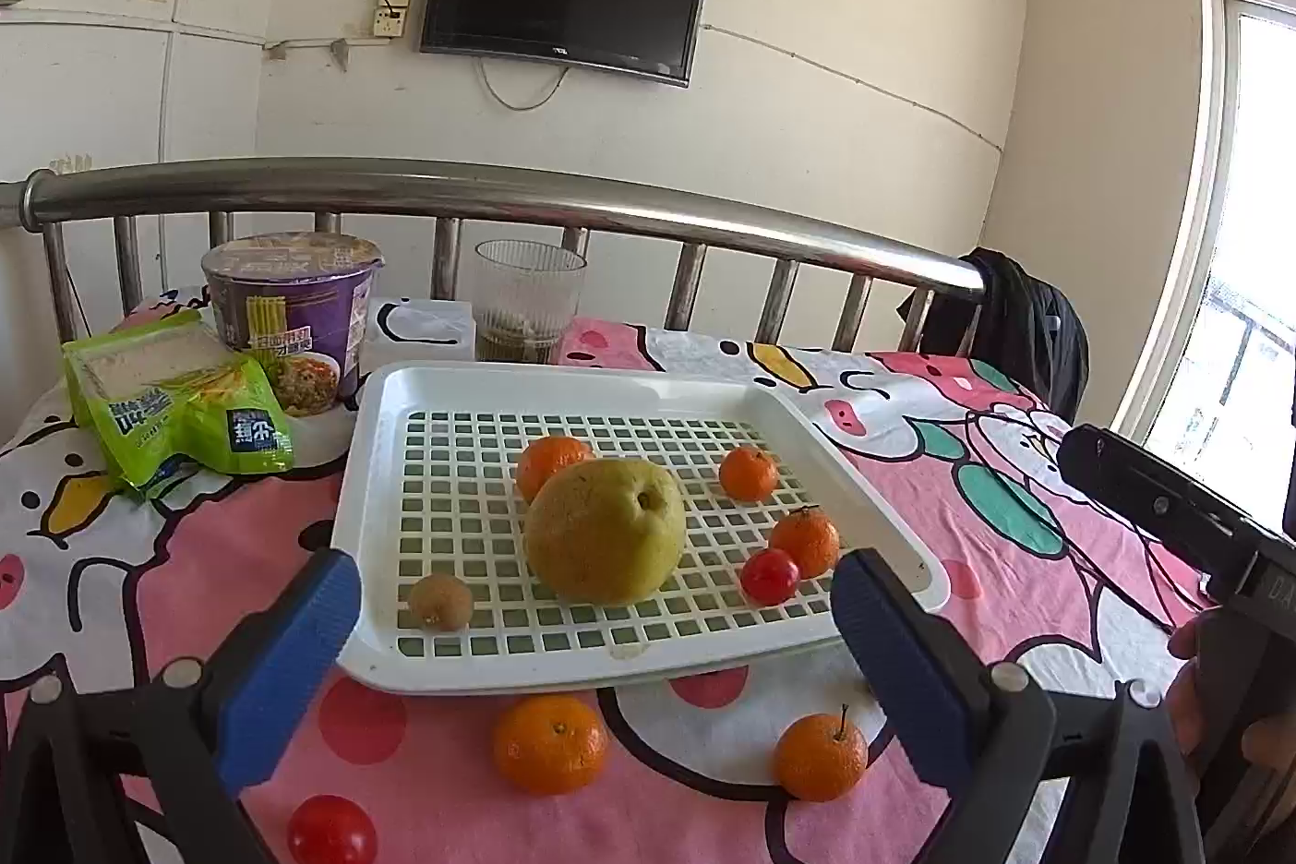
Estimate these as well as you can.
[request] How far is the steel rail at [511, 206] located from the purple noodle cup at [292, 317]?
[reply] About 317 mm.
[request] How far does the camera sit from the purple noodle cup?
[reply] It's about 317 mm away.
[request] Estimate the distance that separates the small brown fruit at [439, 600] and the green snack bag at [179, 404].
[reply] My estimate is 181 mm.
[request] What's the minimum gripper opening that fits around the big yellow pear?
[reply] That'd be about 70 mm.
[request] Length of the straight line joining the red tomato at [333, 835] and the big yellow pear at [606, 531]?
[reply] I'd say 154 mm.
